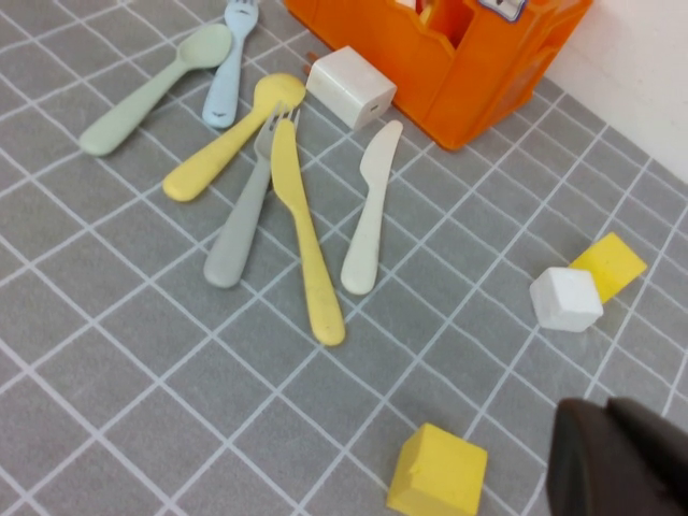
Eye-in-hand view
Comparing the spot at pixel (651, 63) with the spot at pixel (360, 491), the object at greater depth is the spot at pixel (651, 63).
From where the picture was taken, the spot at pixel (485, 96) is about 48.4 centimeters away.
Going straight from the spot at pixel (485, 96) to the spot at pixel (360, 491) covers 29.8 centimeters.
